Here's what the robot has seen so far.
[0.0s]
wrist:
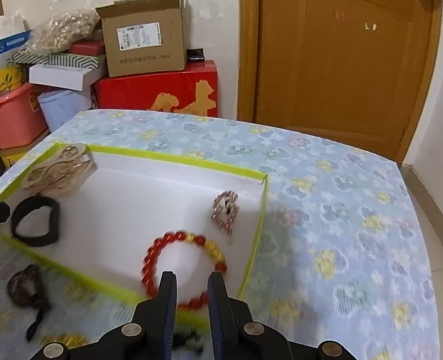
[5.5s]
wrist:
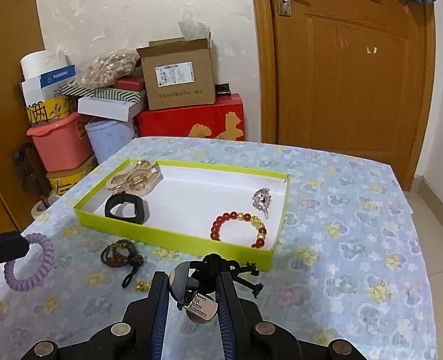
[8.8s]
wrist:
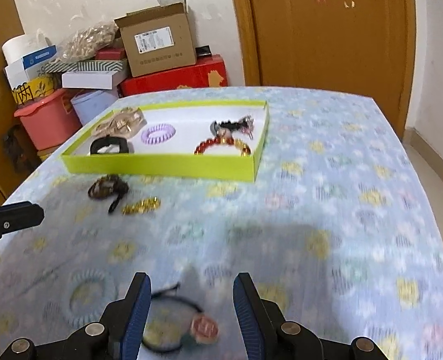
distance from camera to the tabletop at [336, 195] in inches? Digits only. 9.4
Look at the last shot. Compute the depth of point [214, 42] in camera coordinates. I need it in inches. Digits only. 37.9
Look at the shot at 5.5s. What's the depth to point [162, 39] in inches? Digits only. 35.9
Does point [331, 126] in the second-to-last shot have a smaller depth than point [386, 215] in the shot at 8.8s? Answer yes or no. no
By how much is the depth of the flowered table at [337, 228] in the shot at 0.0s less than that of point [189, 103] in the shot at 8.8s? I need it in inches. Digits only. 6.1
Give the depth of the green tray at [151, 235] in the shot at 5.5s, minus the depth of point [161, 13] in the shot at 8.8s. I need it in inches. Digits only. -17.7
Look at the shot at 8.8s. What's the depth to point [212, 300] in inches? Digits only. 6.6
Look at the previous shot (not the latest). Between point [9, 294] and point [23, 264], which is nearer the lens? point [9, 294]
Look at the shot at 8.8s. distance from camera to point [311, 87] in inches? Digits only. 41.7
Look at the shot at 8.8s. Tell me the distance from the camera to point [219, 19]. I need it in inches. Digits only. 35.5
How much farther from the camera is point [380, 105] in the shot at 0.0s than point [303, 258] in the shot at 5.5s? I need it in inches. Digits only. 26.6
